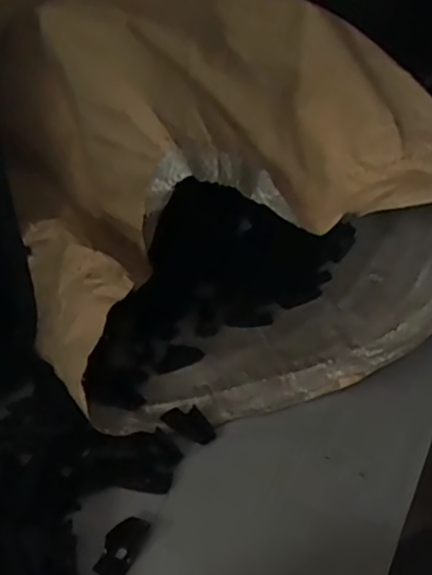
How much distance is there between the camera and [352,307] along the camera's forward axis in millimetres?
553

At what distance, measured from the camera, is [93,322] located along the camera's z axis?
41.8 centimetres

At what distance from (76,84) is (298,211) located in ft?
0.572

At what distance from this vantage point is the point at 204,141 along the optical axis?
41.9 centimetres

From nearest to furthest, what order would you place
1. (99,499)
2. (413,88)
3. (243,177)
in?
(99,499)
(243,177)
(413,88)

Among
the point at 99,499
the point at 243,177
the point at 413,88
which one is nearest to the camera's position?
the point at 99,499

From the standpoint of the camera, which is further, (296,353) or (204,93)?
(296,353)

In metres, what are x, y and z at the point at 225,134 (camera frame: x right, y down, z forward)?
(0.007, -0.104, 0.447)

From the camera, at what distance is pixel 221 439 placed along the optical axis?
0.438 meters

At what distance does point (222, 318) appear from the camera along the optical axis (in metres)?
0.564

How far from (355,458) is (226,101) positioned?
26.8 cm

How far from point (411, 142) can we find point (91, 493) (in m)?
0.340

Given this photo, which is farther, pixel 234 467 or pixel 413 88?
pixel 413 88

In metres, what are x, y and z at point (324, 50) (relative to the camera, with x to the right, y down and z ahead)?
(0.085, -0.184, 0.515)

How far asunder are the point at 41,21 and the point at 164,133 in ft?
0.407

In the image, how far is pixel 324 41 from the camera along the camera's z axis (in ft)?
1.697

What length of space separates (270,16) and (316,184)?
149 mm

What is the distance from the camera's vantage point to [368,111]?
49.4 centimetres

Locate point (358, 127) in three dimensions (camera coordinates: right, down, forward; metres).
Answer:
(0.109, -0.120, 0.493)

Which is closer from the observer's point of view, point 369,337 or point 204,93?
point 204,93

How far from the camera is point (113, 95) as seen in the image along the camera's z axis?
418 mm

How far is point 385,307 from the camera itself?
528mm

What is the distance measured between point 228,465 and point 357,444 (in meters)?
0.094
